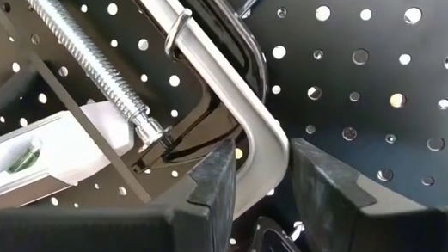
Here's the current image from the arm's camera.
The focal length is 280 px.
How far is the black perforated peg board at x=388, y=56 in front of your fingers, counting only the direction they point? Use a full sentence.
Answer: The approach depth from the fingertips to the black perforated peg board at x=388, y=56 is about 2.3 cm.
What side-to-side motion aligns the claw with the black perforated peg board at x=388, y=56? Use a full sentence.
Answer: Seen from the wrist camera, the black perforated peg board at x=388, y=56 is offset from the fingertips by 5.6 cm to the right.
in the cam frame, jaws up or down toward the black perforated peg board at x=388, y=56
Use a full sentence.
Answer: Going by the hand-eye camera, the hand must shift toward the black perforated peg board at x=388, y=56 up.
